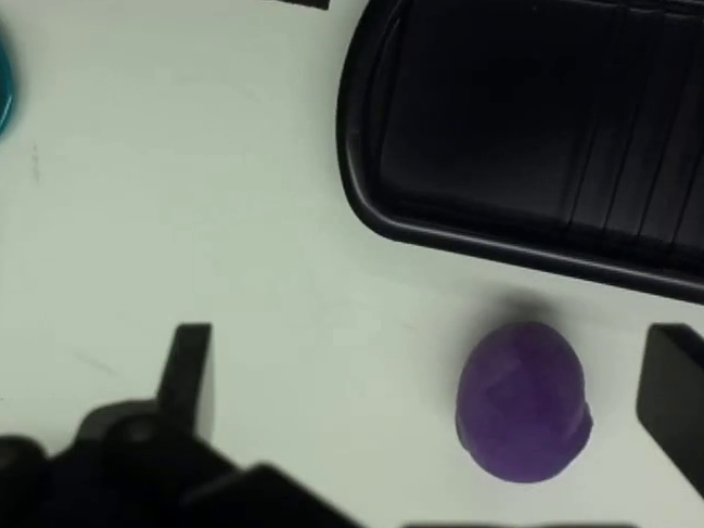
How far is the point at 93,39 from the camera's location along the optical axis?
45.7 cm

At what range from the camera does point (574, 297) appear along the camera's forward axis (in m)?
0.460

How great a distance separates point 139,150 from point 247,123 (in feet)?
0.229

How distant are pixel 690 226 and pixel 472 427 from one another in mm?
156

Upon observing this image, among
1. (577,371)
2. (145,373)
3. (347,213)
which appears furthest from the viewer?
(145,373)

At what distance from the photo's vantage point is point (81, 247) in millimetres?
489

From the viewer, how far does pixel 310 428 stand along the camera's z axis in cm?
49.9

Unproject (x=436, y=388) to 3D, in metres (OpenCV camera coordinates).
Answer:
(0.049, 0.074, 0.483)

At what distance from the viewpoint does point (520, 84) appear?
16.97 inches

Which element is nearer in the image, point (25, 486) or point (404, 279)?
point (25, 486)

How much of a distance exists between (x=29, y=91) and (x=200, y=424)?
40.1 centimetres

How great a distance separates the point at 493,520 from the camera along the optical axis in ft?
1.631

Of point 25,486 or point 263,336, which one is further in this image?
point 263,336

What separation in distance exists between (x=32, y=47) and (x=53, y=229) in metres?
0.113

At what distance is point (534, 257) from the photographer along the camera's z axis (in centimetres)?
43.9

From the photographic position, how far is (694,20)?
1.362 ft

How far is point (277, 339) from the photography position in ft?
1.601

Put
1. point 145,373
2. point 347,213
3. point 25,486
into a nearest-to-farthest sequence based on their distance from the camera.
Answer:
1. point 25,486
2. point 347,213
3. point 145,373

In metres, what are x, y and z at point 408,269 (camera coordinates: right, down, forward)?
(0.032, 0.003, 0.468)

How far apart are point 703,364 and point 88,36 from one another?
41.0 centimetres

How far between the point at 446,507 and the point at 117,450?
41.9 centimetres

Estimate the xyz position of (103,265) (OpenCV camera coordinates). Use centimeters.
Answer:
(-15.7, 0.1, 49.0)
